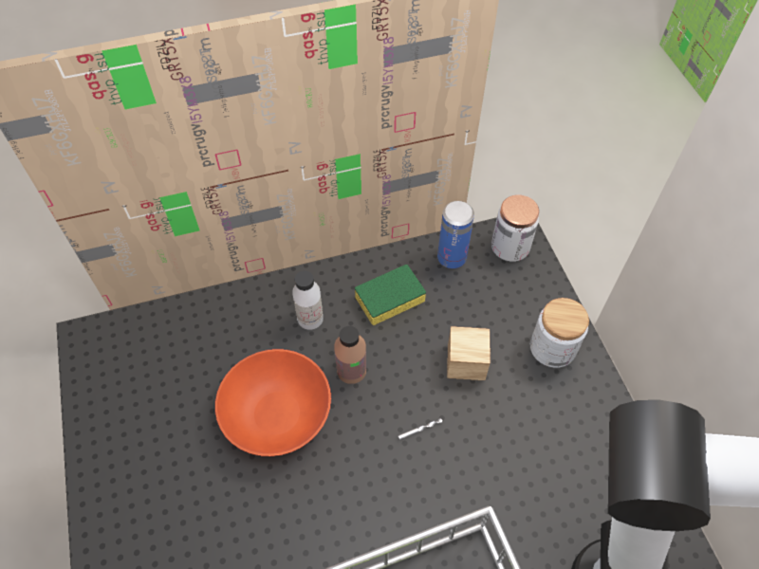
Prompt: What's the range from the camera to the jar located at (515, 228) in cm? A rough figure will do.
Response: The camera sees the jar located at (515, 228) at a depth of 123 cm.

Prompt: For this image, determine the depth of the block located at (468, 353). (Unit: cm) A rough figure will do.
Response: The estimated depth of the block located at (468, 353) from the camera is 113 cm.

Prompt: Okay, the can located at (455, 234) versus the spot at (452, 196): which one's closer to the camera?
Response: Looking at the can located at (455, 234) and the spot at (452, 196), what sits nearer the lens is the can located at (455, 234).

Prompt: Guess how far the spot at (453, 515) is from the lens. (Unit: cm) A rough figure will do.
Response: From the lens, the spot at (453, 515) is about 106 cm away.

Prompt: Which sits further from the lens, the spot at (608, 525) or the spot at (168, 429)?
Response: Of the spot at (168, 429) and the spot at (608, 525), the one farther from the camera is the spot at (168, 429).

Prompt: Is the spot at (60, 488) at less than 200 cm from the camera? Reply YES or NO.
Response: YES.

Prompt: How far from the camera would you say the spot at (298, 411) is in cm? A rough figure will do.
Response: The camera sees the spot at (298, 411) at a depth of 114 cm.

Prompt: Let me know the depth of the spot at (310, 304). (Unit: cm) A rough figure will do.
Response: The spot at (310, 304) is at a depth of 116 cm.

